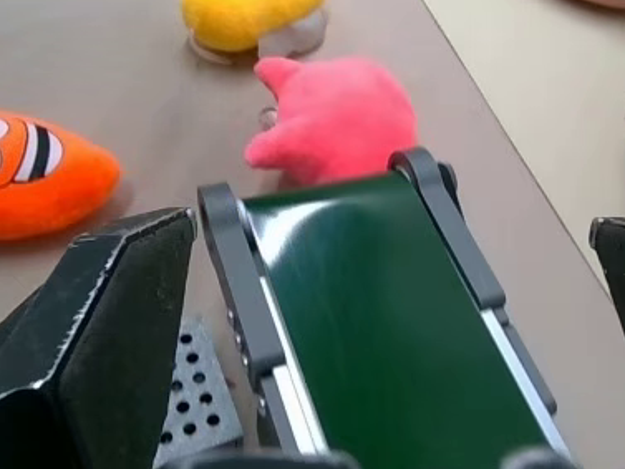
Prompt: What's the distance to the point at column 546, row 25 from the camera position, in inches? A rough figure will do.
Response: roughly 20 inches

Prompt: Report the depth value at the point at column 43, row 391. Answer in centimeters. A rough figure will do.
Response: roughly 6 centimeters

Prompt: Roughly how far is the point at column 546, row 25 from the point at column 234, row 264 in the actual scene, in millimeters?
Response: roughly 365 millimeters

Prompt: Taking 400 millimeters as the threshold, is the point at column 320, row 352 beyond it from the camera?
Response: nope

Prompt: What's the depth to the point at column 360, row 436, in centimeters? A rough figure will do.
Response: roughly 24 centimeters

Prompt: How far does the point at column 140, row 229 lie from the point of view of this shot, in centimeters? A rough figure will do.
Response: roughly 8 centimeters

